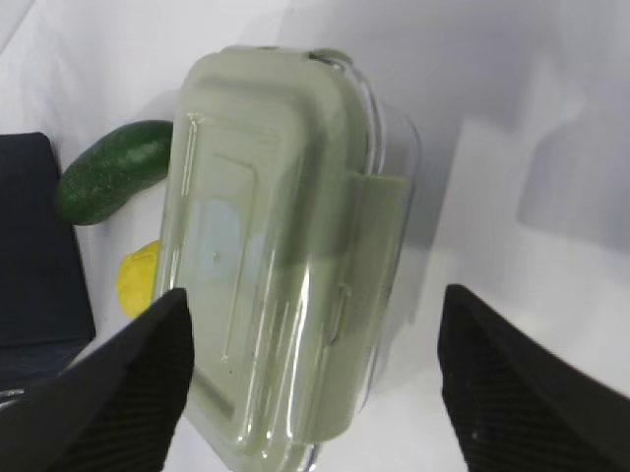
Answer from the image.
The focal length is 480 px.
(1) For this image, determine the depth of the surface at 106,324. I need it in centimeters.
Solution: Somewhere near 39 cm.
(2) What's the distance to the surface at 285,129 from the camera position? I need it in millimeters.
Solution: Depth: 138 mm.
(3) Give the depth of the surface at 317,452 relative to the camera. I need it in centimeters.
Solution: About 15 cm.
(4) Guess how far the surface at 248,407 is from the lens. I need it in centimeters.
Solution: Looks like 15 cm.
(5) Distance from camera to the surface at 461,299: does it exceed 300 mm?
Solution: No.
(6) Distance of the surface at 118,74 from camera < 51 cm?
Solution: Yes.
